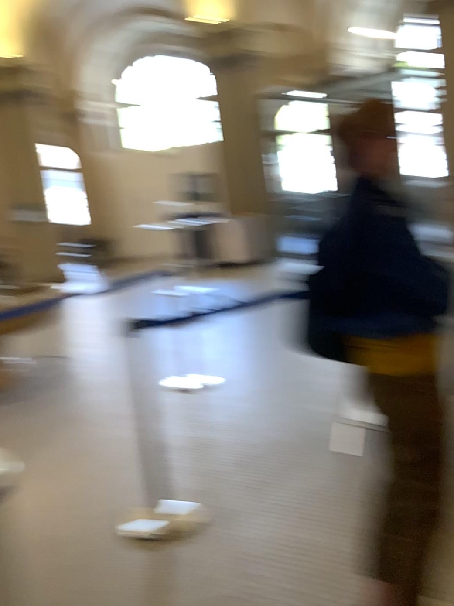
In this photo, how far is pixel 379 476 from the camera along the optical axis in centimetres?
217

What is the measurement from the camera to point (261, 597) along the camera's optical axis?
2.55m

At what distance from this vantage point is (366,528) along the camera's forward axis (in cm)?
229

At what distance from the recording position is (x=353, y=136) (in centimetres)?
189

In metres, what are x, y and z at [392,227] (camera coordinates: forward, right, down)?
(1.84, 0.43, -0.20)

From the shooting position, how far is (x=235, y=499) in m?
3.37

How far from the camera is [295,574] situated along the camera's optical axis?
2658mm

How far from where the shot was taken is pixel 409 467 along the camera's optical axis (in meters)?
1.95

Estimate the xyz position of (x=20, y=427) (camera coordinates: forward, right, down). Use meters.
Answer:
(4.79, -1.42, 0.85)

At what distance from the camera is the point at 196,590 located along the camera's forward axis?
2642 mm

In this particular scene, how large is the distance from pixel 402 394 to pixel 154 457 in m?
2.41

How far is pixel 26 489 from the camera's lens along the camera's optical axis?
3.74 meters

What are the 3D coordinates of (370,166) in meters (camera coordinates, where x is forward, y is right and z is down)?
(1.93, 0.39, -0.38)

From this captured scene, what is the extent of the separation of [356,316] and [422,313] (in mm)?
173

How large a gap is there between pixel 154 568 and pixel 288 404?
6.82 feet
